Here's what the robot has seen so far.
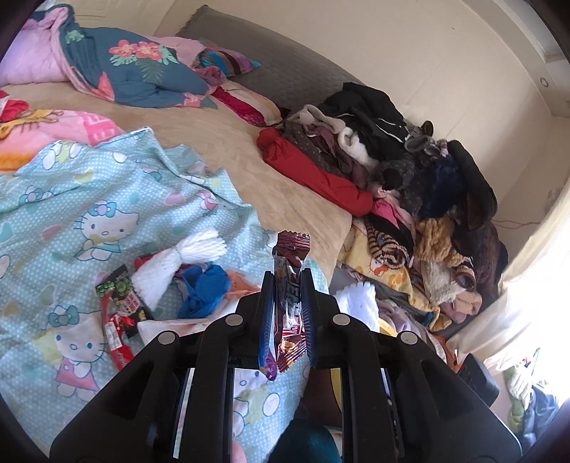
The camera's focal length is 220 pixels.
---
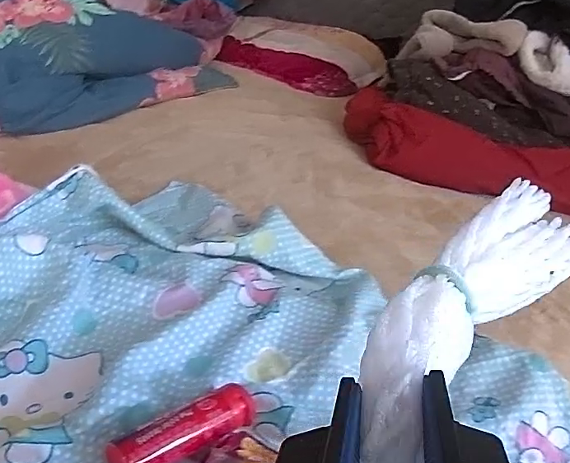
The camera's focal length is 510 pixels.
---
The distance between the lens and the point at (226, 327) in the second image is 0.375 meters.
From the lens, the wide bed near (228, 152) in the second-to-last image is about 0.656 meters away.
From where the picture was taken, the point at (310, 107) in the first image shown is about 0.888 meters away.
